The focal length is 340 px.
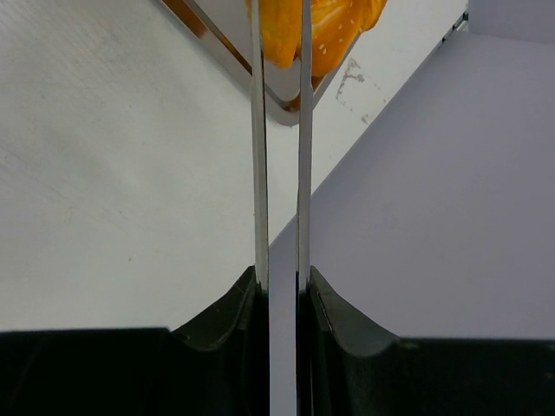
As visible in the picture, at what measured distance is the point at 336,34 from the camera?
0.263 meters

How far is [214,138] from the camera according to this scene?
275mm

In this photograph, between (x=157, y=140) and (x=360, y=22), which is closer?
(x=157, y=140)

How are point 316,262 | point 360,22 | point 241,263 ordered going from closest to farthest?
point 360,22, point 241,263, point 316,262

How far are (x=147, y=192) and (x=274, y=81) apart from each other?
0.458 ft

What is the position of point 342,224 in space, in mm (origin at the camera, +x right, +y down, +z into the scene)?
(73, 15, 436)

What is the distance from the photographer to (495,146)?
42.1 centimetres

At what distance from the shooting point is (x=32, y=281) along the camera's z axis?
22.2 cm

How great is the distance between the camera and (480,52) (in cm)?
50.4

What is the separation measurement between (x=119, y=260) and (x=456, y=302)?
323 millimetres

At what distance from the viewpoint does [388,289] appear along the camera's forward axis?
1.244 ft

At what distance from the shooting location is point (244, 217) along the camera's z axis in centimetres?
34.5

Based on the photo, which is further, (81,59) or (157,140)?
(157,140)

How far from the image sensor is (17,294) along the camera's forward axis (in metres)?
0.219

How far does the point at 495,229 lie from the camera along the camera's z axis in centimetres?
37.2

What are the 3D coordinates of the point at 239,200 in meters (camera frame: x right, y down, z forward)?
(-0.043, -0.012, 0.330)

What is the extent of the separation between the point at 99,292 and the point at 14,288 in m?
0.057

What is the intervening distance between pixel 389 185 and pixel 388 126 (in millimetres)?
91

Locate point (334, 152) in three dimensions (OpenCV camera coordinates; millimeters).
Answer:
(60, -74, 409)

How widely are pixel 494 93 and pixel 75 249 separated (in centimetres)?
52.3

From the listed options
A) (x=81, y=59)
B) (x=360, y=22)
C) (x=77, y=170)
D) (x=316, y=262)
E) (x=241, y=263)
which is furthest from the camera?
(x=316, y=262)

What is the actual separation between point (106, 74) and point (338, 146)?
0.888 ft

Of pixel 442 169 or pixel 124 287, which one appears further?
pixel 442 169
